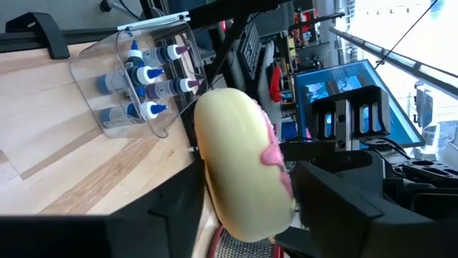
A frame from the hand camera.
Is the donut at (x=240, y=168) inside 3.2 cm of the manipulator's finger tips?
Yes.
